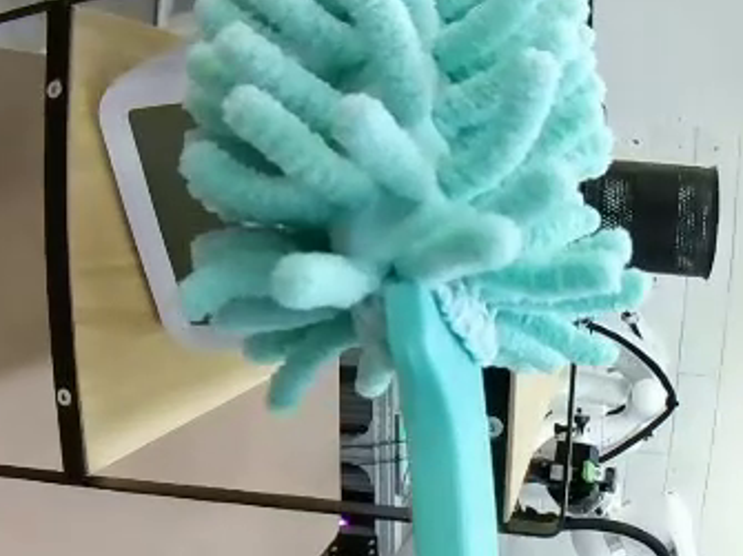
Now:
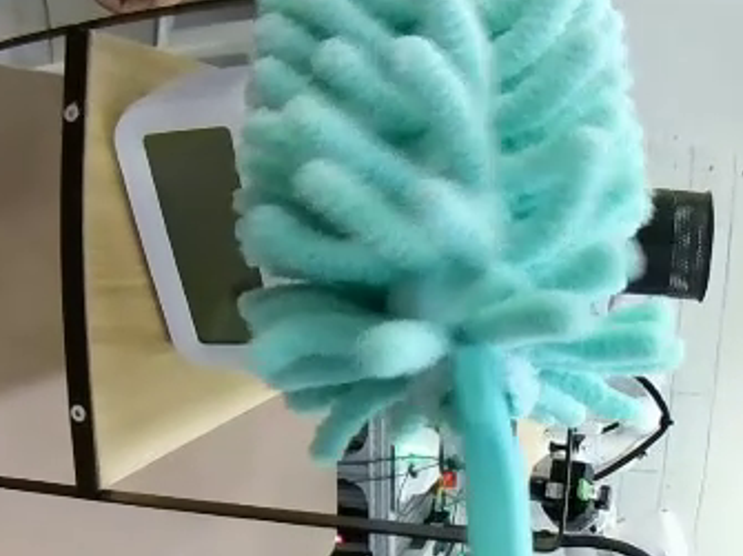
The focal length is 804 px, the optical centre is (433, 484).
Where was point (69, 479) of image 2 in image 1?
[56, 465]
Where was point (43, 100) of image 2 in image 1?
[27, 81]
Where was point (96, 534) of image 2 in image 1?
[87, 523]
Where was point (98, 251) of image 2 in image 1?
[83, 230]
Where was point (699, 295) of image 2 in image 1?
[704, 274]
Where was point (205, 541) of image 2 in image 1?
[204, 528]
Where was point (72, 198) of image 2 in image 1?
[55, 176]
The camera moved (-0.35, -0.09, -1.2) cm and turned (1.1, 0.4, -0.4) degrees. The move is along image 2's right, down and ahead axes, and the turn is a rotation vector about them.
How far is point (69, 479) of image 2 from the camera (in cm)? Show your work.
Same point in image 1: (56, 465)
Lens distortion: too large to triangulate
Depth by eye ≈ 55.5 cm
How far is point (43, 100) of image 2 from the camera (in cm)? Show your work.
Same point in image 1: (27, 81)
Lens distortion: too large to triangulate
Depth by eye ≈ 45.5 cm
